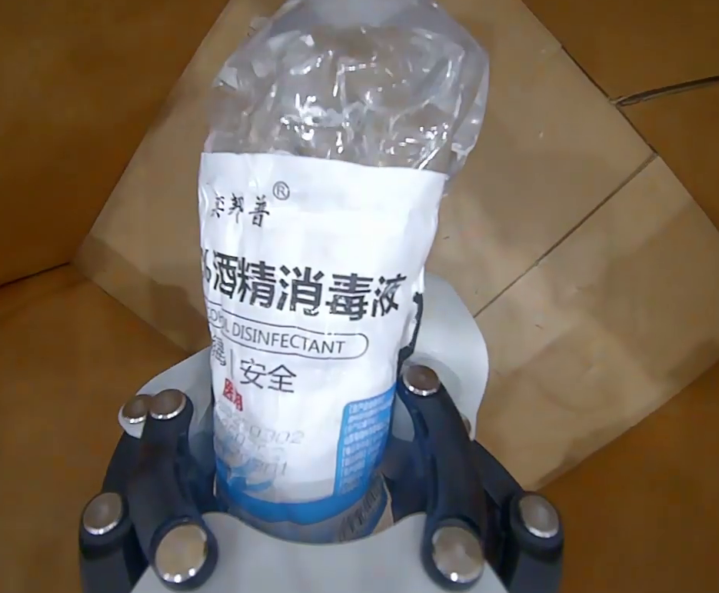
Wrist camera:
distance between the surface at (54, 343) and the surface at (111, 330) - 2.7 centimetres
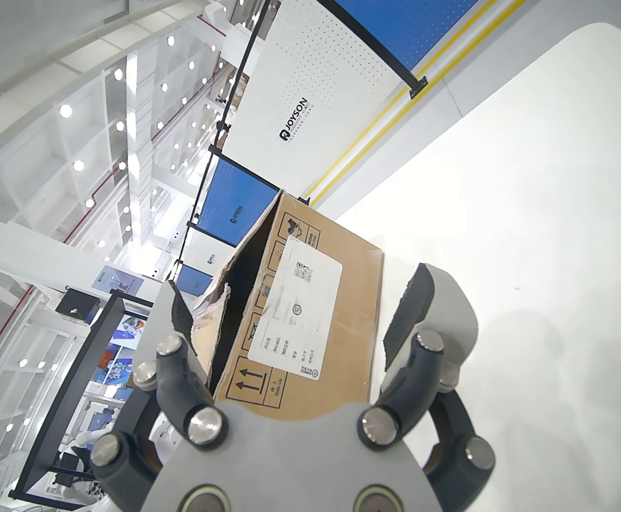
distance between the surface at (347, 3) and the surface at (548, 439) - 205.4 centimetres
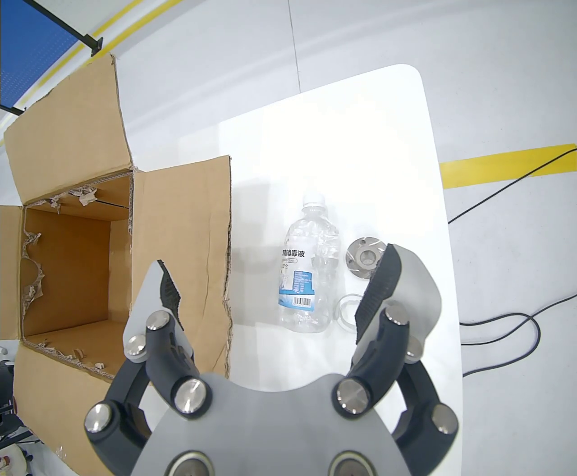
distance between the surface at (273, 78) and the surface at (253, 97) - 13.5 centimetres
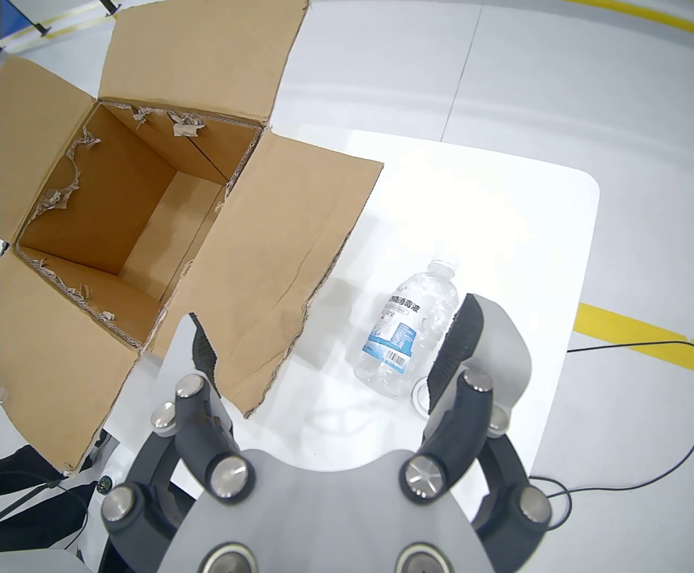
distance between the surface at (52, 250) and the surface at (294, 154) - 39.7 centimetres
